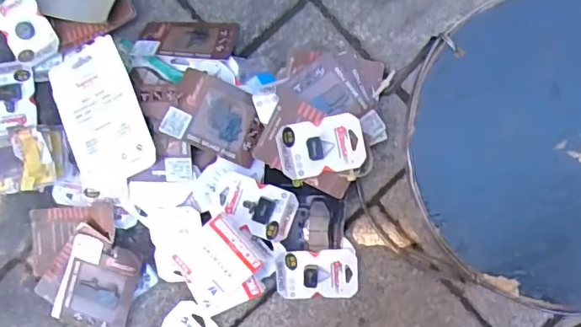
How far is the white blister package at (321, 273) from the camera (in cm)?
63.7
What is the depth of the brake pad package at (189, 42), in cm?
65.1
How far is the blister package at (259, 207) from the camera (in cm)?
62.7
